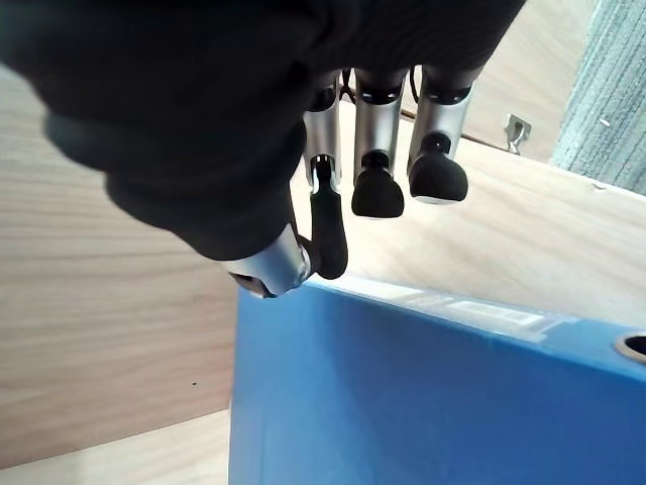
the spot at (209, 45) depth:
4.3 cm
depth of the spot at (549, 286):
16.7 cm
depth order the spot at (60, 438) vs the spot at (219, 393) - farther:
the spot at (219, 393)
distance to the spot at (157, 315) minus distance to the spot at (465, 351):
22.5 cm
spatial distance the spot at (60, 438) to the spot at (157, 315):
15.5 cm
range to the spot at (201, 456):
35.1 cm
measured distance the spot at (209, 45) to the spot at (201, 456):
40.7 cm
